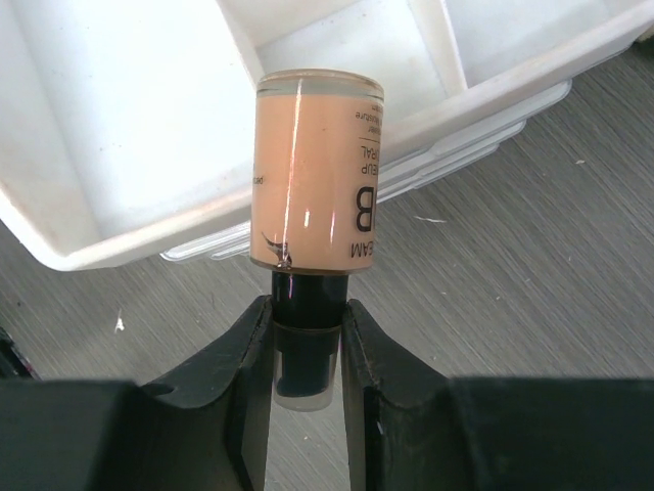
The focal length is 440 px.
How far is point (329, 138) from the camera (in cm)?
11.3
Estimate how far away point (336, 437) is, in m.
0.38
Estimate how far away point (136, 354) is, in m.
0.41
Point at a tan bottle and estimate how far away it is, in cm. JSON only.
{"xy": [319, 104], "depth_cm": 11.2}
